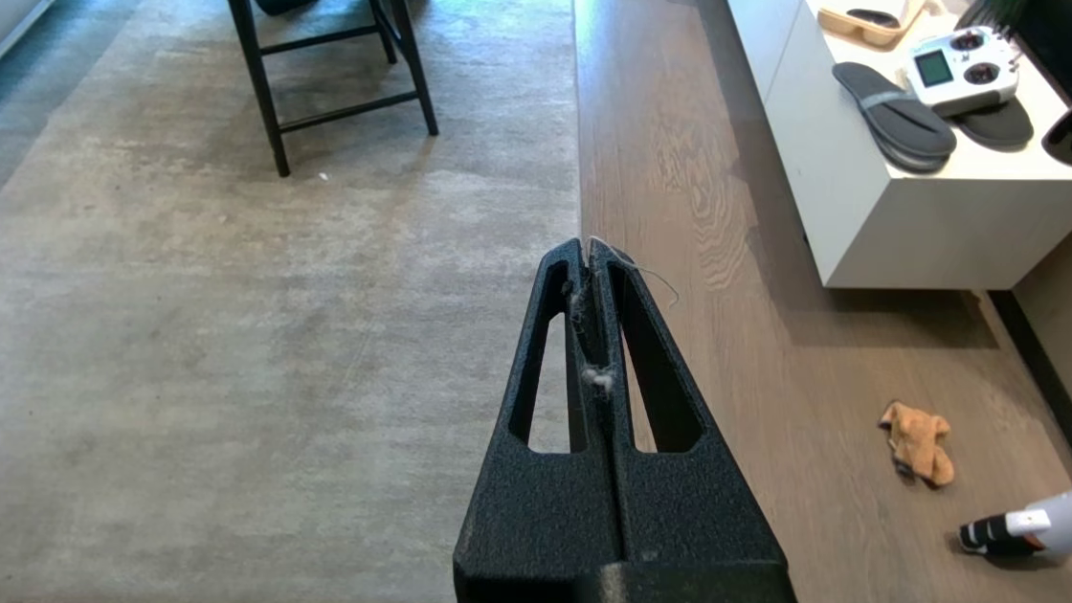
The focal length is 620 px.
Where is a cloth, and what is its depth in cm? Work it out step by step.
Location: (918, 441)
Endpoints: (908, 475), (929, 412)
Apparent size = √((929 − 908)² + (475 − 412)²) = 66 px
Real size ≈ 12.0 cm
Distance from the camera = focal length × real size ÷ apparent size = 620 × 12.0 ÷ 66 = 112.7 cm
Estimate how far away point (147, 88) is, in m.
1.786
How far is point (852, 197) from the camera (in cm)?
111.9
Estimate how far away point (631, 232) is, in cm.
147.0
